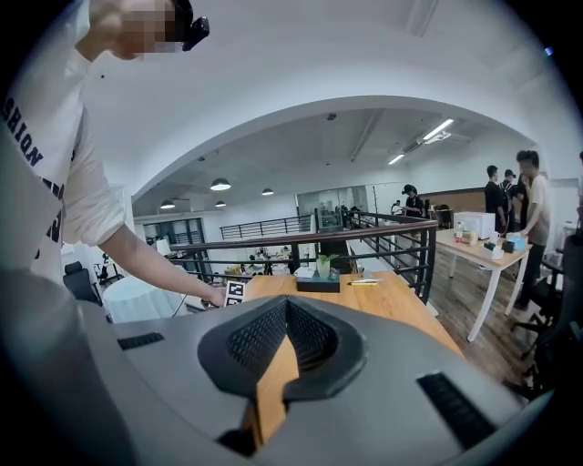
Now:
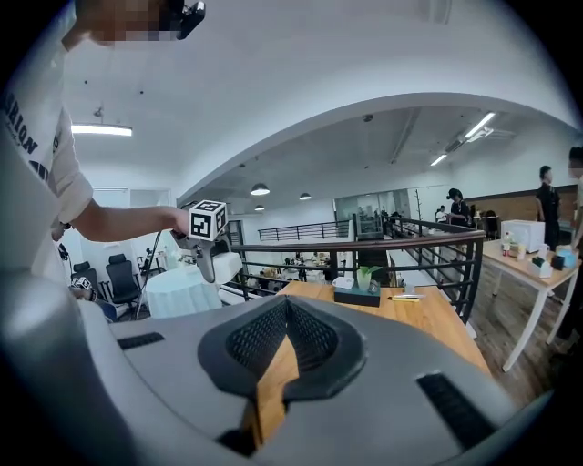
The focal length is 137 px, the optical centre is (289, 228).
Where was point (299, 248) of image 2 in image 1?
[261, 243]
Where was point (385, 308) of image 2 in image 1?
[346, 294]
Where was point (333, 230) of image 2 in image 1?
[296, 225]
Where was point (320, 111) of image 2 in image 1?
[283, 106]
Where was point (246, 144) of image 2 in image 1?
[206, 136]
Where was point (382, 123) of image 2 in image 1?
[344, 123]
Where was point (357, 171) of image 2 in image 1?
[318, 168]
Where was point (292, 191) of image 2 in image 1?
[254, 186]
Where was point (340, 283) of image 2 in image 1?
[301, 273]
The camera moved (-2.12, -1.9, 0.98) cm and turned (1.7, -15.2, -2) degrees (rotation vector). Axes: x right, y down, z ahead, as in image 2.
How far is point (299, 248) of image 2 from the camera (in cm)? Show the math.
Same point in image 1: (261, 243)
Lens distortion: small
Without the rotation = (261, 243) rotated by (-1.7, 15.2, 2) degrees = (297, 246)
Shift in x = 297 - 299 = -2 px, too small to triangulate
Depth by eye ≈ 131.1 cm
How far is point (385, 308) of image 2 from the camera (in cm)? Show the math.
Same point in image 1: (346, 294)
Lens distortion: too large to triangulate
Depth by eye ≈ 54.2 cm
